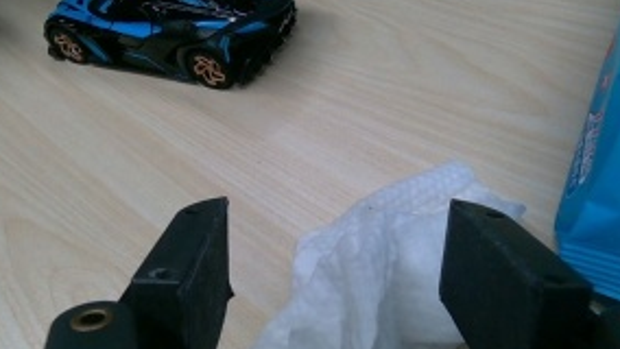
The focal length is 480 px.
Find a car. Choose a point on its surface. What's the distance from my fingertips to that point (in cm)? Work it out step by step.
Where the fingertips would meet: at (327, 226), depth ≈ 11.2 cm
Car: at (171, 20), depth ≈ 22.2 cm
Ahead = object depth − fingertip depth = 22.2 − 11.2 = 11.0 cm
Right of the fingertips ≈ -6.4 cm
Down from the fingertips ≈ -9.0 cm
Distance = √(ahead² + right² + down²) = √(11.0² + (-6.4)² + (-9.0)²) = 15.6 cm
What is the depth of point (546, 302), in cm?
6.5
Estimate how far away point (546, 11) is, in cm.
22.5
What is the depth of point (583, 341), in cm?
6.5
